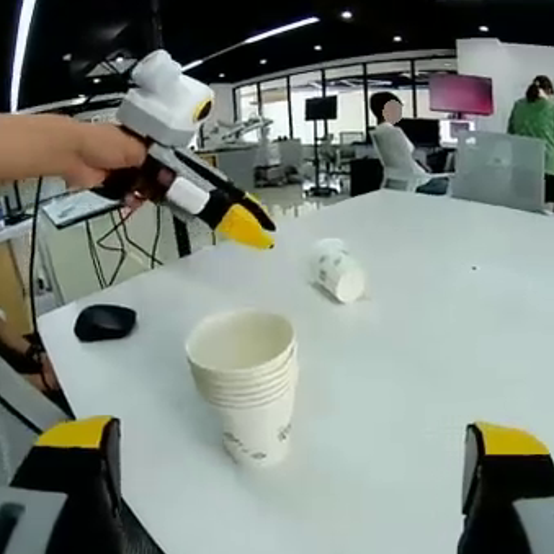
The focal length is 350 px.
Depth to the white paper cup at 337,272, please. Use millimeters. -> Estimated at 469 mm.
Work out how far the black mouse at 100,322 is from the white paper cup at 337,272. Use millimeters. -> 338 mm
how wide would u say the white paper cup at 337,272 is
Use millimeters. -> Maybe 63 mm.
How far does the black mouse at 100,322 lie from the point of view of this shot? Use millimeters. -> I'd estimate 421 mm.
